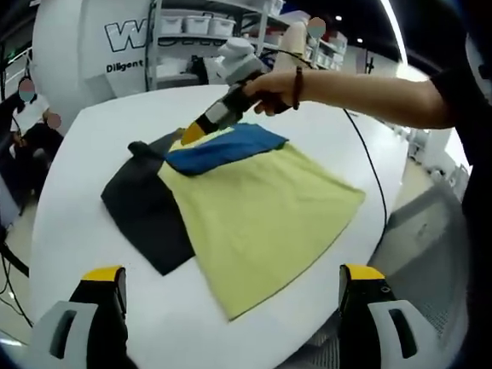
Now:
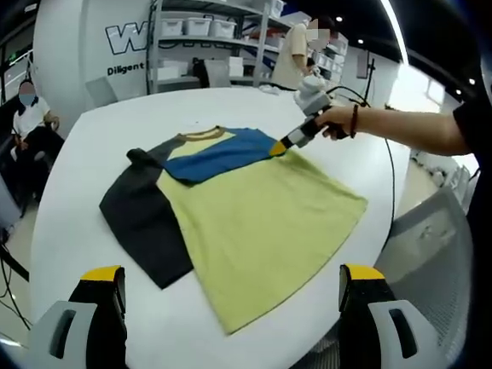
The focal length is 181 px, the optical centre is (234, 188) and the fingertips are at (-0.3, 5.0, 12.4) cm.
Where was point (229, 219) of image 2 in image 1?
[231, 208]
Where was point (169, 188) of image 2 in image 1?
[170, 179]
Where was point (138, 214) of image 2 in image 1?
[140, 203]
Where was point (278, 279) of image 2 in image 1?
[278, 266]
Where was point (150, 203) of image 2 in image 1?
[152, 193]
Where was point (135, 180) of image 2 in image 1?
[136, 171]
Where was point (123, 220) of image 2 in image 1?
[125, 210]
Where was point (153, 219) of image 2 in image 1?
[155, 208]
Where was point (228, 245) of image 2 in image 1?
[229, 232]
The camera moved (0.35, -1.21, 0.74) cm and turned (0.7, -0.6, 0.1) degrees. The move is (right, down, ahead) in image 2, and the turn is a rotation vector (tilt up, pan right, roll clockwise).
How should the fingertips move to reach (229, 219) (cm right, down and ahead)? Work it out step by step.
Match in image 1: (231, 208)
Lens distortion: small
With the camera's turn undone = (231, 208) rotated by (-0.7, 0.6, -0.1) degrees = (233, 210)
Shift in y = 210 − 219 = -9 px, too small to triangulate
Estimated depth ≈ 26.5 cm
Right of the camera = (x − centre x) × depth / focal length = (229 − 234) × 26.5 / 181 = -0.7 cm
Down from the camera = (y − centre y) × depth / focal length = (219 − 188) × 26.5 / 181 = 4.5 cm
Offset = (right, down, depth) − fingertips = (-0.7, 4.5, 26.5) − (-0.3, 5.0, 12.4) = (-0.4, -0.5, 14.1) cm
Between the fingers? no
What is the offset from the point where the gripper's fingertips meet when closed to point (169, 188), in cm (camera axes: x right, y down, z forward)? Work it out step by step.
Match in image 1: (170, 179)
Lens distortion: small
With the camera's turn undone = (170, 179) rotated by (-0.7, 0.6, -0.1) degrees = (172, 181)
Shift in y = 181 − 188 = -7 px, too small to triangulate
Estimated depth ≈ 29.1 cm
Right of the camera ≈ -10.9 cm
Down from the camera ≈ 0.1 cm
Offset = (right, down, depth) − fingertips = (-10.9, 0.1, 29.1) − (-0.3, 5.0, 12.4) = (-10.6, -4.9, 16.7) cm
Between the fingers? no
